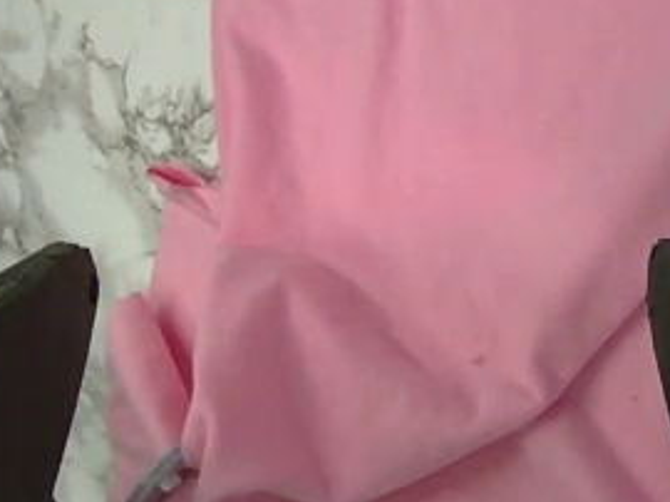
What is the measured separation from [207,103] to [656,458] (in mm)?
251

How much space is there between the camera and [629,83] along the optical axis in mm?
277

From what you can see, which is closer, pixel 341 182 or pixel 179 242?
pixel 341 182

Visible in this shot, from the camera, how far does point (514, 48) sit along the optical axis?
0.307m

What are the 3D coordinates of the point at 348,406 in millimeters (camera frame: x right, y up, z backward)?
(5, -46, -299)

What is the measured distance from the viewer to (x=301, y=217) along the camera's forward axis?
38.1 centimetres

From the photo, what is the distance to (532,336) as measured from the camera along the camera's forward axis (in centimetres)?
29.7

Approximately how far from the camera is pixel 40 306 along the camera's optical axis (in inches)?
5.16

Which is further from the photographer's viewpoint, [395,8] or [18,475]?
[395,8]

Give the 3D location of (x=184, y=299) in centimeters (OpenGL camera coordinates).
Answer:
(-6.4, -2.0, -43.4)

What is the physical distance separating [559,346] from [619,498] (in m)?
0.045

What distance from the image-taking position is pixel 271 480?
0.945 ft

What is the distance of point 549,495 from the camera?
0.293m

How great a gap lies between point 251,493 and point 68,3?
1.121ft

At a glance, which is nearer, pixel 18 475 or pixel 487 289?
pixel 18 475

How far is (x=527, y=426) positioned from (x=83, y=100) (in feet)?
1.039

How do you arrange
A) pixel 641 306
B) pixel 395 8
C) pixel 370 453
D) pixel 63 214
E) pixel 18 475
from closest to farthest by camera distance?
pixel 18 475 → pixel 641 306 → pixel 370 453 → pixel 395 8 → pixel 63 214

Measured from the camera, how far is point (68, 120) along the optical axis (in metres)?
0.527

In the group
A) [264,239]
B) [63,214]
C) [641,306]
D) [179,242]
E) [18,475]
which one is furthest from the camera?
[63,214]

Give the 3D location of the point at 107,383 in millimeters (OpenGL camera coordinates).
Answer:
(-106, -61, -477)

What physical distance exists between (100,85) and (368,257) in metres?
0.217

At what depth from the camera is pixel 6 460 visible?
121mm

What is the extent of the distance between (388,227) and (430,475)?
0.284 ft
